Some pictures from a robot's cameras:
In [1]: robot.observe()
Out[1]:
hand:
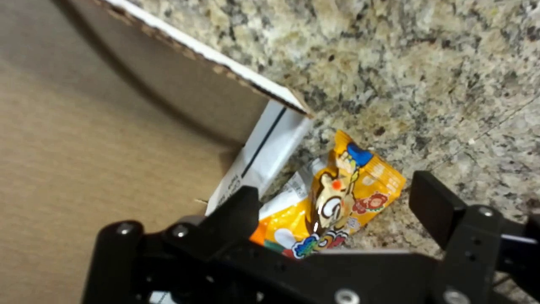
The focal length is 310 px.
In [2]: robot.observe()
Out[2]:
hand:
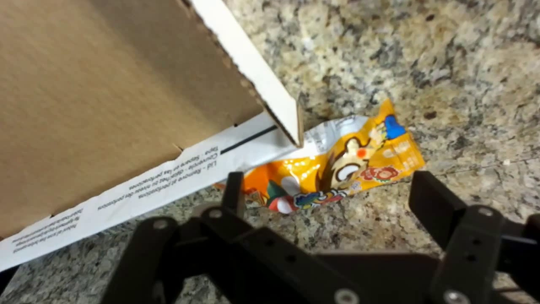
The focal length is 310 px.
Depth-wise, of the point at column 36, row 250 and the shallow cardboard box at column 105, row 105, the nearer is the shallow cardboard box at column 105, row 105.
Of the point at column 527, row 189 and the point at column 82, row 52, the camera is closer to the point at column 82, row 52.
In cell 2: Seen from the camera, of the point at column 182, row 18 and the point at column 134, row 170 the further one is the point at column 134, row 170.
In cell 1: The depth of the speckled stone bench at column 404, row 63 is seventeen centimetres.
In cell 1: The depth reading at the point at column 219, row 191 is eighteen centimetres.
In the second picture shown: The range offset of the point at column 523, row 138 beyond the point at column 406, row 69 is three centimetres.
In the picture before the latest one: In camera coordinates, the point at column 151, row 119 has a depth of fifteen centimetres.
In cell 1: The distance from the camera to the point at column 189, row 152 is seventeen centimetres.
